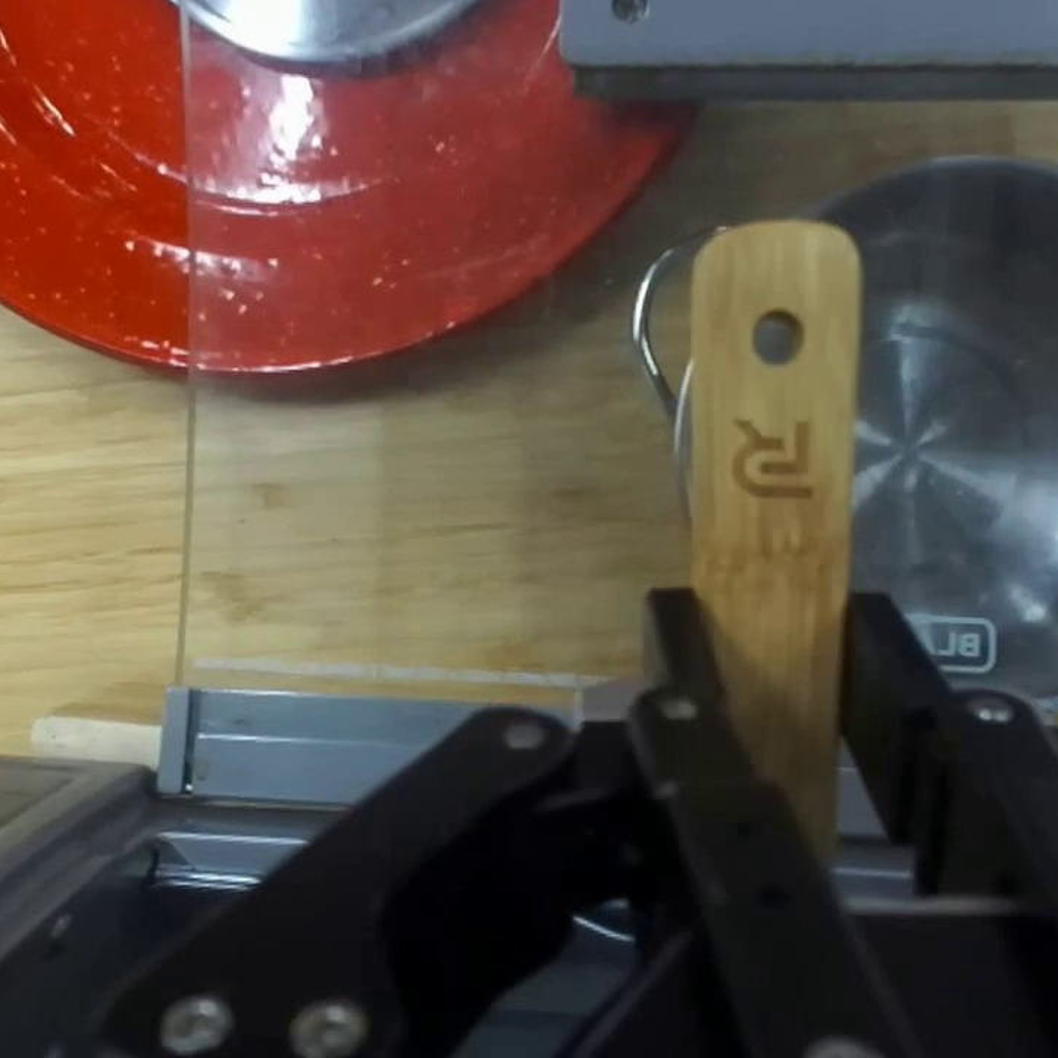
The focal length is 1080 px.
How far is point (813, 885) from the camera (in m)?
0.09
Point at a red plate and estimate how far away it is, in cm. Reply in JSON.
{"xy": [404, 185], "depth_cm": 28.0}
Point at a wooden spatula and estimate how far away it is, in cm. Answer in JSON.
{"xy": [778, 269], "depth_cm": 15.5}
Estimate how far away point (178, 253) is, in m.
0.28
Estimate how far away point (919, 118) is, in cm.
27.9
